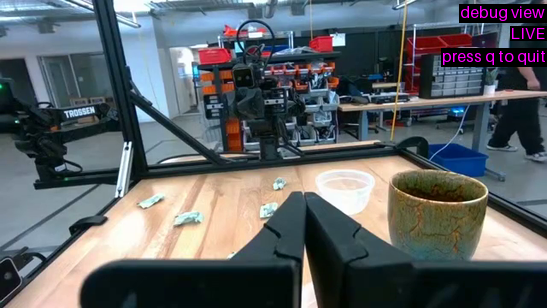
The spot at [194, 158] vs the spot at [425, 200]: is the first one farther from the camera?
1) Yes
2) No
1)
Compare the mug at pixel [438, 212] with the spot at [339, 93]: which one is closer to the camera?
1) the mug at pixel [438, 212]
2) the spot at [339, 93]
1)
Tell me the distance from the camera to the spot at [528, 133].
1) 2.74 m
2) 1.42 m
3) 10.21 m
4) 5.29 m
1)
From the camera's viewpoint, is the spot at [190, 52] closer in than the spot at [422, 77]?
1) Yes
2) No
2)
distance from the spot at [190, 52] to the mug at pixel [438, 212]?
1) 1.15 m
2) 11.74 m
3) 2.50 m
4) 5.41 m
4)
